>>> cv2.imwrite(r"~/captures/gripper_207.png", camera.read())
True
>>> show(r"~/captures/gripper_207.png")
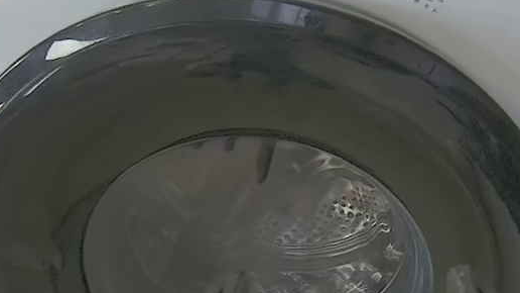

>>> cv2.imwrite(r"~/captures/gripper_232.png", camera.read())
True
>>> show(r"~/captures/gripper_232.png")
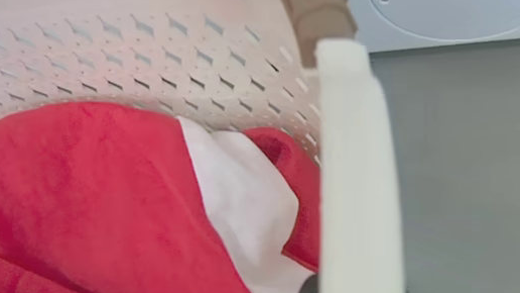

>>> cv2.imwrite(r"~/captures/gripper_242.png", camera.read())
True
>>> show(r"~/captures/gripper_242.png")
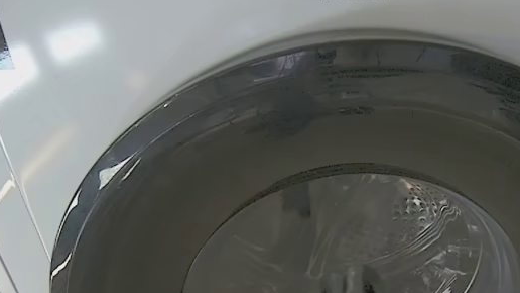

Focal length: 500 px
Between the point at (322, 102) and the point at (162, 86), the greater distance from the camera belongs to the point at (162, 86).
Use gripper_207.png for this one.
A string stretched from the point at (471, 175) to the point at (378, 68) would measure 85 mm.
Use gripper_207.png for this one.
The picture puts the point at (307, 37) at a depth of 268 mm.
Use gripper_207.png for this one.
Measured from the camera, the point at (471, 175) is 279 mm away.
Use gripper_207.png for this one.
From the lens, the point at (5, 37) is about 326 mm away.
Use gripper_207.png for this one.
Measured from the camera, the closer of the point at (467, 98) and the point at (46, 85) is the point at (467, 98).
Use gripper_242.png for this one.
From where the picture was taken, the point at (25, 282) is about 385 mm away.
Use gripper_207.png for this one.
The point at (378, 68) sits 267 mm from the camera.
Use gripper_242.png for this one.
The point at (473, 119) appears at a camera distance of 258 mm.
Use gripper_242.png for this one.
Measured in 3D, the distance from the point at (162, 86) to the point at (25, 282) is 189 mm.
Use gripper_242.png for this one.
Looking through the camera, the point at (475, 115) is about 257 mm away.
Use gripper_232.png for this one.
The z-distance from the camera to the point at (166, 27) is 157 mm.
